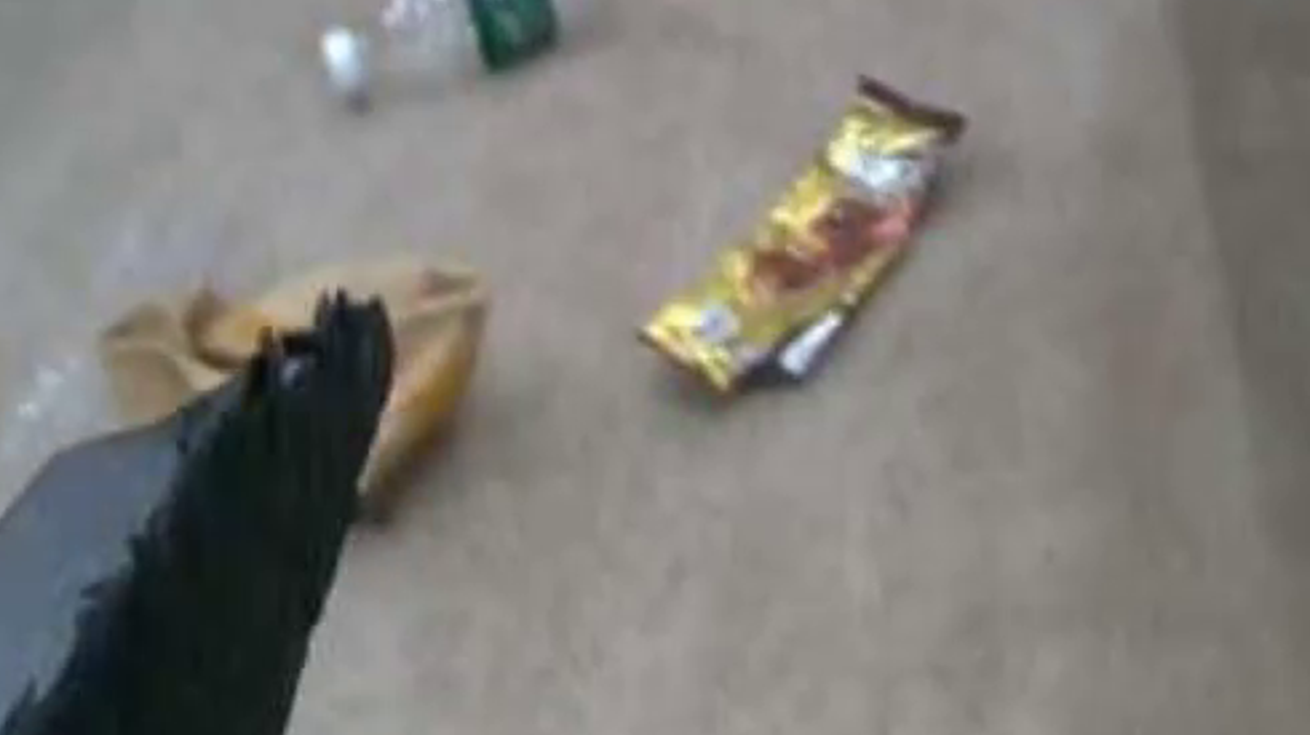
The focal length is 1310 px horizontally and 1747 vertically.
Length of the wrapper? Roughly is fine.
0.20 metres

